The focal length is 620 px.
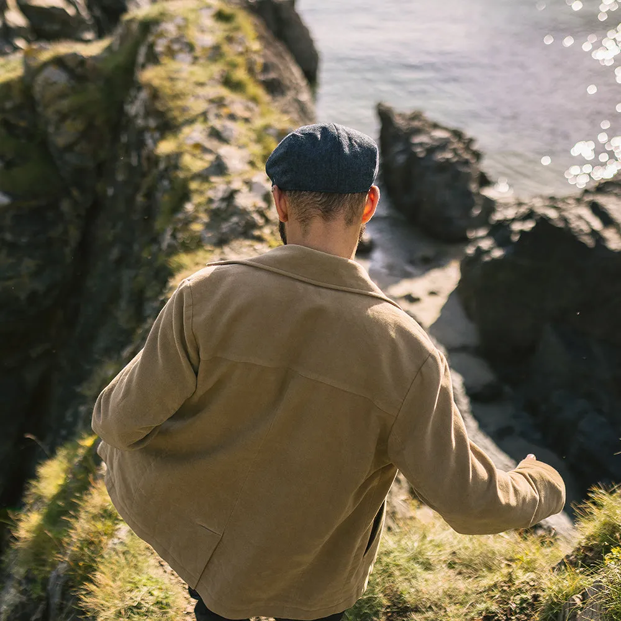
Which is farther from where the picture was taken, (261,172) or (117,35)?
(117,35)

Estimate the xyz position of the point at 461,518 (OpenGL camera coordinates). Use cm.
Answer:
(51, -71, -210)

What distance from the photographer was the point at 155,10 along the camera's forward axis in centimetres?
1052

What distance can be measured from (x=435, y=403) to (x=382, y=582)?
2142 millimetres

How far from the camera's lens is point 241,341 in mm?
2021

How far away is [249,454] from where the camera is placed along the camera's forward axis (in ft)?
7.20

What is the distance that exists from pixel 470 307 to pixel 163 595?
7.95 meters

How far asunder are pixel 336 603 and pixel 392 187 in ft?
47.0

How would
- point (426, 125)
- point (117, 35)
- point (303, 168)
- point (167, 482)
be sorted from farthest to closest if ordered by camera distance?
1. point (426, 125)
2. point (117, 35)
3. point (167, 482)
4. point (303, 168)

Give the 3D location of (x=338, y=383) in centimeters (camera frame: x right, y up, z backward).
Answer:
(9, -24, -201)

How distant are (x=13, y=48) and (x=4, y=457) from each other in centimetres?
913

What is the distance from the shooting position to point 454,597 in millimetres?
3514

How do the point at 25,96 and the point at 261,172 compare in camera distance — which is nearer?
the point at 261,172

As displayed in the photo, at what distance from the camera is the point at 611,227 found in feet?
27.5

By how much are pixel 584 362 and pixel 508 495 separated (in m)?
6.78

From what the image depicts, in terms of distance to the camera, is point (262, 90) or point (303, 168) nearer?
point (303, 168)

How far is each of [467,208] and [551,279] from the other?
230 inches

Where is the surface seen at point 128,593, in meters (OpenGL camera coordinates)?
(-1.10, -1.71, -3.73)

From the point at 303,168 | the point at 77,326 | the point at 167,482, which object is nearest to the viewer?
the point at 303,168

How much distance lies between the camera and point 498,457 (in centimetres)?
724

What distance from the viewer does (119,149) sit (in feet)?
30.1

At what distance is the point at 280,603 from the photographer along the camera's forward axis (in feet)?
8.04

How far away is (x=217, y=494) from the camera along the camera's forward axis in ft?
7.65
